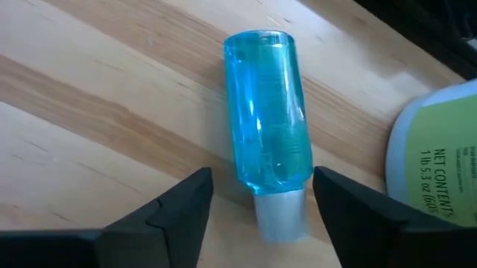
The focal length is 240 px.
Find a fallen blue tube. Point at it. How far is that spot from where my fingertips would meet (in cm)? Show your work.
Where the fingertips would meet: pixel (267, 174), depth: about 10.9 cm
Fallen blue tube: pixel (269, 122), depth: about 8.3 cm
Ahead = object depth - fingertip depth = 8.3 - 10.9 = -2.6 cm
Right of the fingertips: about -0.2 cm
Down from the fingertips: about -2.2 cm
Distance = sqrt(ahead^2 + right^2 + down^2) = sqrt((-2.6)^2 + (-0.2)^2 + (-2.2)^2) = 3.4 cm
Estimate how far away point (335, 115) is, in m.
0.125
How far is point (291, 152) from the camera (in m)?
0.083
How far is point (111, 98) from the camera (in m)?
0.093
